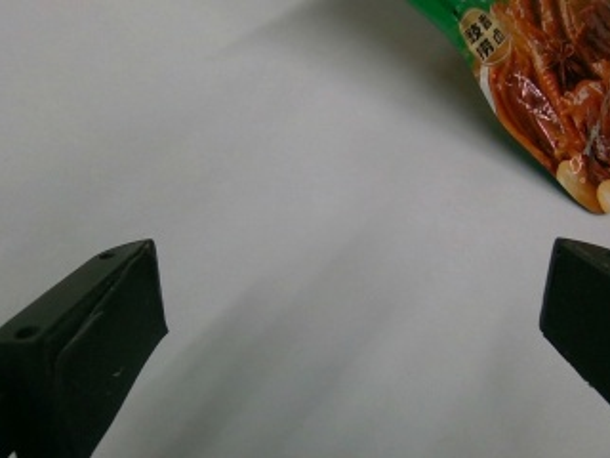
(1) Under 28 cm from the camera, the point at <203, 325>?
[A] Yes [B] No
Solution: A
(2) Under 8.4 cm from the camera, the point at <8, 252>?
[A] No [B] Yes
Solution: A
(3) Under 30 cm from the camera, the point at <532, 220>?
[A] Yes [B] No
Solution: A
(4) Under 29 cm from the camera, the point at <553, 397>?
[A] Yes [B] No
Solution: A
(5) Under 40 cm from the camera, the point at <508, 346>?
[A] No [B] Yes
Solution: B
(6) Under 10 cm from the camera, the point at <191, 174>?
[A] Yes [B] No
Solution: B
